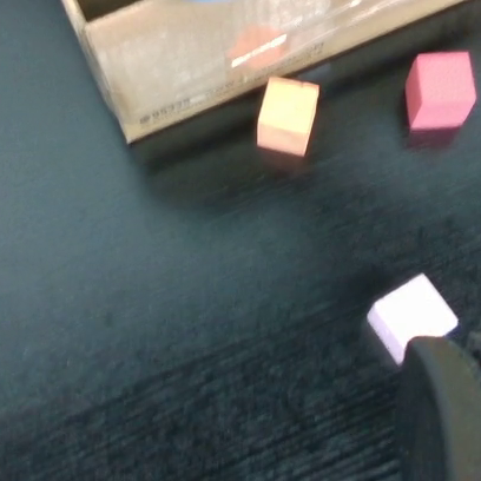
> What width must the gripper clear to close on the pink cube? Roughly is fine.
In reality, the pink cube is 0.05 meters wide.
